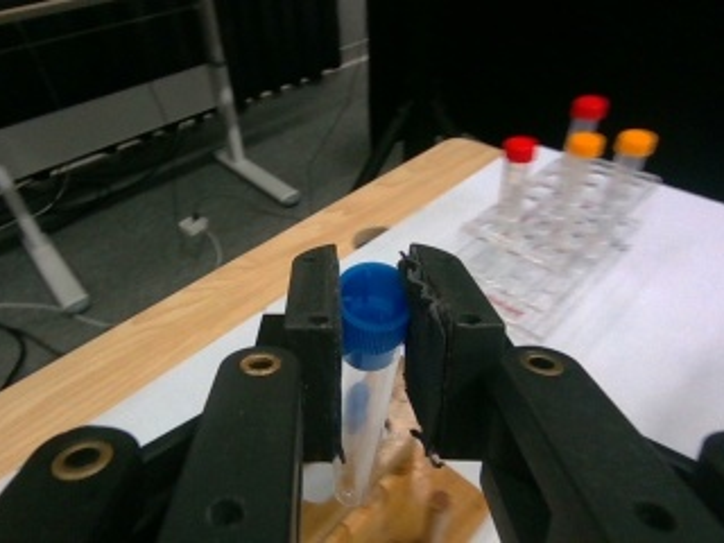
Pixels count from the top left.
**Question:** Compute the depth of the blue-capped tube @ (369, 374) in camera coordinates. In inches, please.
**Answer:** Approx. 4.2 inches.

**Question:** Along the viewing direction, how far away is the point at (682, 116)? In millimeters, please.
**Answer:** Approx. 866 millimeters.

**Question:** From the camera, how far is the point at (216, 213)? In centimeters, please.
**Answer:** Approx. 164.5 centimeters.

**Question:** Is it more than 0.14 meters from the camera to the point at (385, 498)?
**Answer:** Yes.

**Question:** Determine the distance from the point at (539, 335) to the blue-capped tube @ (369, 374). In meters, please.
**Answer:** Approx. 0.298 meters.

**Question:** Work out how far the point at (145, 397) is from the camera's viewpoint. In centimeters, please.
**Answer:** Approx. 33.9 centimeters.

